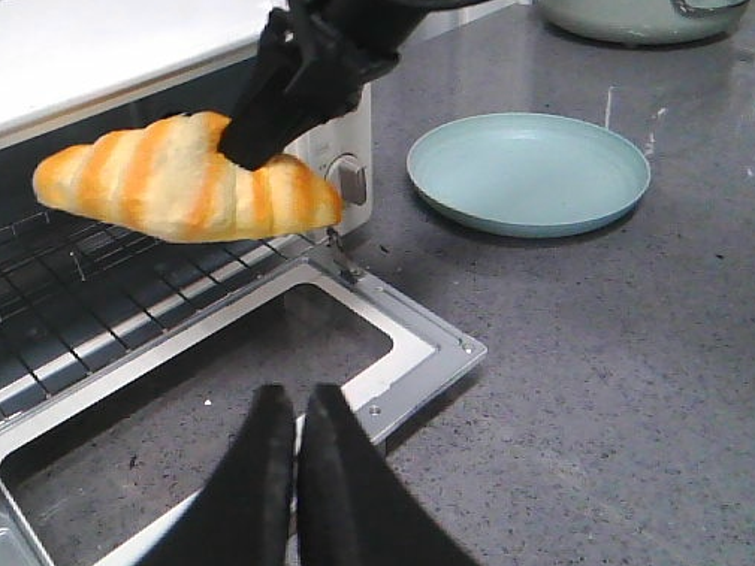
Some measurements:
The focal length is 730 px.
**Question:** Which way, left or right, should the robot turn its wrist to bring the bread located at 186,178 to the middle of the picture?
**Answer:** left

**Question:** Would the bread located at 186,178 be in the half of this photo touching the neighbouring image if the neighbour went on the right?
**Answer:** no

